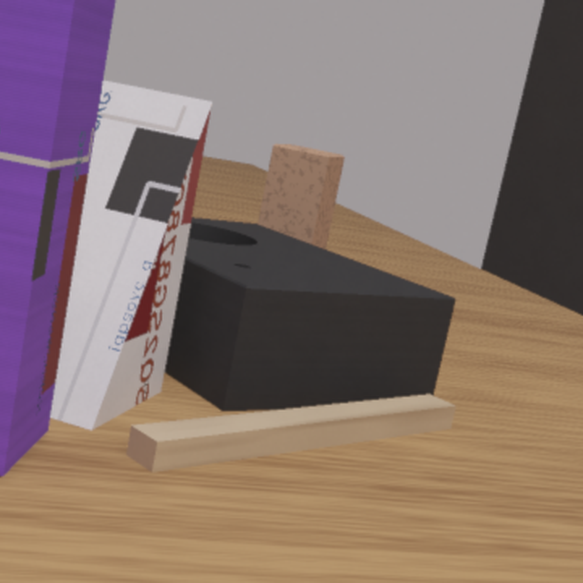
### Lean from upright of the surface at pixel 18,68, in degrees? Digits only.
0

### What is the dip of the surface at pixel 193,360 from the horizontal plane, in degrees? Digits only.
90

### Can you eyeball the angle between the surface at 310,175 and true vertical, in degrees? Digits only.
0

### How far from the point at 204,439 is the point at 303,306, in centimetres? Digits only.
5.4

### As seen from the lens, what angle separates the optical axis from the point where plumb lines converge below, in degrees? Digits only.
80

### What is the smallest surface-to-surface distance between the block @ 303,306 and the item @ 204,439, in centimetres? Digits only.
0.8

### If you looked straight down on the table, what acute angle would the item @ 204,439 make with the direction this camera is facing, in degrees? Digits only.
44

